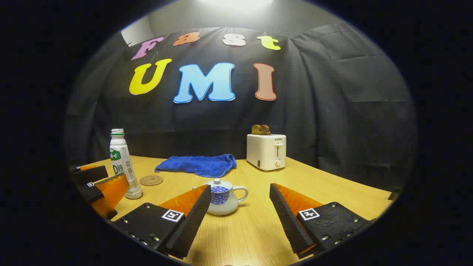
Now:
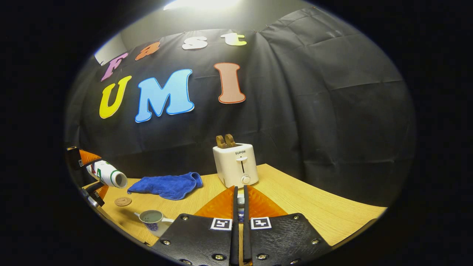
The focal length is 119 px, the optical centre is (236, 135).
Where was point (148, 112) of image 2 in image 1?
[189, 95]
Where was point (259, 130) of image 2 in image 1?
[284, 126]
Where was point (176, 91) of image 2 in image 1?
[218, 80]
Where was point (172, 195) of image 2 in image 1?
[211, 174]
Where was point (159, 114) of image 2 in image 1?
[200, 98]
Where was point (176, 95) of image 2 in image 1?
[219, 84]
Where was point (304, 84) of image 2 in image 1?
[327, 93]
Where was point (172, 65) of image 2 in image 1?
[213, 57]
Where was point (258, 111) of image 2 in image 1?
[285, 110]
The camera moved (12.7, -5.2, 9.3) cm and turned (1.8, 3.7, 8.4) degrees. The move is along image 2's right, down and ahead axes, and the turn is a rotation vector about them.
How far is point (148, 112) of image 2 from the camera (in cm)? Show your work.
In image 1: (189, 95)
Lens distortion: too large to triangulate
Depth ~ 50.5 cm
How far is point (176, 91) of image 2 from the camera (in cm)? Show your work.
In image 1: (218, 80)
Lens distortion: too large to triangulate
Depth ~ 55.0 cm
